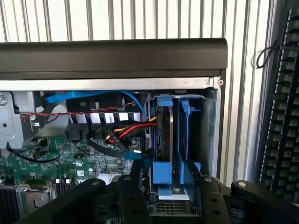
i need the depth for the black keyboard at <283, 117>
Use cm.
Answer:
around 31.6 centimetres
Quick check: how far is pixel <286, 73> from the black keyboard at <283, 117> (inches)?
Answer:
around 2.9 inches
